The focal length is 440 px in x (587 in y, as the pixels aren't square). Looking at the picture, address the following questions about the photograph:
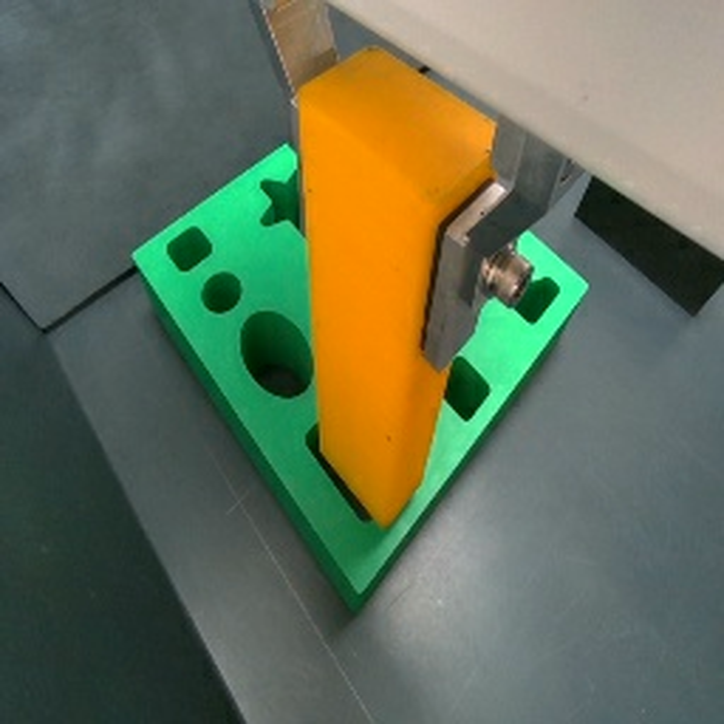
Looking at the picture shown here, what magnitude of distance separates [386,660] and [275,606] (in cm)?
6.9

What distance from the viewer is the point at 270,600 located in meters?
0.266

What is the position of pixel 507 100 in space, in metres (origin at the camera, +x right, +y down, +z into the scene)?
(0.026, -0.033, 0.074)

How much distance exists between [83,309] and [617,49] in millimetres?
378

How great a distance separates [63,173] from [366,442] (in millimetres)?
292

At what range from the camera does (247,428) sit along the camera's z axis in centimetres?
25.7

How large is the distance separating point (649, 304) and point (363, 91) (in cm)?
35.9

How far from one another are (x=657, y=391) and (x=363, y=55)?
0.326 m

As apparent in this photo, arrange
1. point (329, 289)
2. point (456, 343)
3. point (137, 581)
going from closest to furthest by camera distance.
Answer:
point (456, 343)
point (329, 289)
point (137, 581)

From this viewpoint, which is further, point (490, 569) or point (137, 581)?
point (490, 569)

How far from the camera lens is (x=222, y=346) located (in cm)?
27.9

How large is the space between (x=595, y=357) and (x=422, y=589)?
20.1cm

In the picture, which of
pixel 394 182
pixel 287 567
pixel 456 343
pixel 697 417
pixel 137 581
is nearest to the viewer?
pixel 394 182

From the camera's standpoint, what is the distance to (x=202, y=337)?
0.281m

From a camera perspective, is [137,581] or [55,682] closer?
[55,682]

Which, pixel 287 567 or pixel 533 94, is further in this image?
pixel 287 567

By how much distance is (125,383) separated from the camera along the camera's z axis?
1.052 feet

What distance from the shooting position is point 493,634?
0.264 metres

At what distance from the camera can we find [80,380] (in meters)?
0.320

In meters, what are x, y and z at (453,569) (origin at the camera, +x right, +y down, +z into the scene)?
(0.063, 0.097, 0.279)

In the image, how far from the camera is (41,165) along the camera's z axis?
0.318 meters

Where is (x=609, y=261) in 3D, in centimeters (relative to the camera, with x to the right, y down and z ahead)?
(23.0, -7.0, 39.4)

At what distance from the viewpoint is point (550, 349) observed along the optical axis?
0.329m
